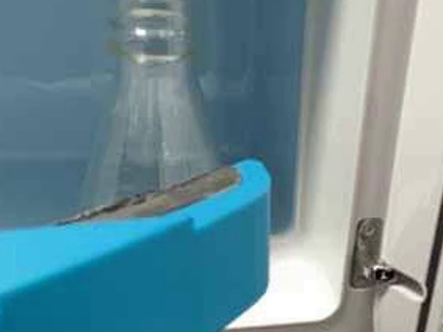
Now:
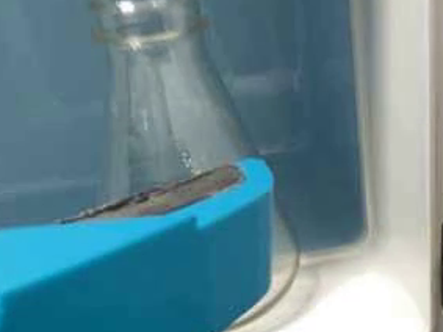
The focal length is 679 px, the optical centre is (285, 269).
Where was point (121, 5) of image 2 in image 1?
[137, 30]
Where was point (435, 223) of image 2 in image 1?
[353, 222]
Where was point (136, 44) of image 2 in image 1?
[142, 60]
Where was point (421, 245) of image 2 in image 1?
[340, 237]
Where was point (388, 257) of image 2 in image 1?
[311, 245]
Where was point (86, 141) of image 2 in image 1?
[52, 119]
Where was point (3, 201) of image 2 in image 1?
out of view
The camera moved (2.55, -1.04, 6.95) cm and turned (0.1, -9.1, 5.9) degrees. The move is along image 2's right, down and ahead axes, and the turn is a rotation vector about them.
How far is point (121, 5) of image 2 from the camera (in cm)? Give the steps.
Same point in image 1: (137, 30)
Lens distortion: small
With the camera's turn undone = (137, 30) rotated by (-0.1, 9.1, -5.9) degrees = (224, 48)
Parallax in x = 224 - 121 = 103 px
Pixels from centre = 224 - 285 = -61 px
Depth = (focal length × move right - pixels from centre × move ahead) / parallax = (679 × 2.55 - (-61) × 6.95) / 103 = (1731.45 - (-423.95)) / 103 = 2155.4 / 103 = 20.9 cm
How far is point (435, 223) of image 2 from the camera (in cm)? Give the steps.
Same point in image 1: (353, 222)
Lens distortion: small
With the camera's turn undone = (353, 222) rotated by (-0.1, 9.1, -5.9) degrees = (459, 209)
Parallax in x = 459 - 435 = 24 px
Pixels from centre = 459 - 285 = 174 px
Depth = (focal length × move right - pixels from centre × move ahead) / parallax = (679 × 2.55 - 174 × 6.95) / 24 = (1731.45 - 1209.3) / 24 = 522.15 / 24 = 21.8 cm
